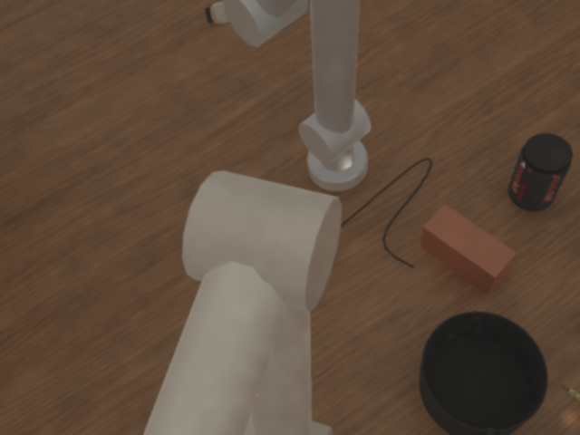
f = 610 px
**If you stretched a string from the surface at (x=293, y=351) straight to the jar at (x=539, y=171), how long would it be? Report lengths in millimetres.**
597

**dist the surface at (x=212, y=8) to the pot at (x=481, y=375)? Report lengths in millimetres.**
727

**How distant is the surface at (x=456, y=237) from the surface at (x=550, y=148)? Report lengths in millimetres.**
207

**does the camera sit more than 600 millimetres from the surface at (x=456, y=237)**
yep

